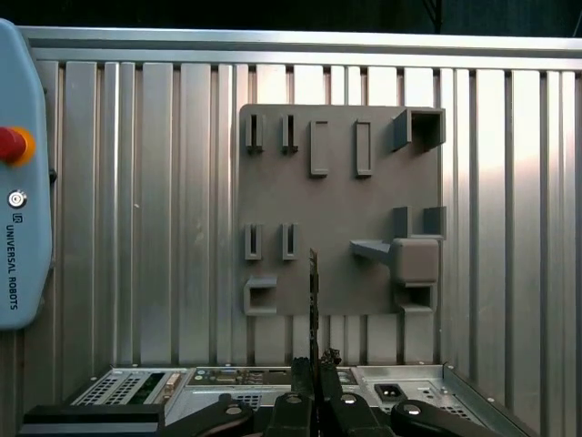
Checking: how far is the plate at pixel 336,196 from my camera right now (centimeters)?
37.3
Which is closer to where the photo was taken from, the teach pendant at pixel 18,181 or point 508,196?
teach pendant at pixel 18,181
What's the depth to point 389,198 (centimeters)?
37.5
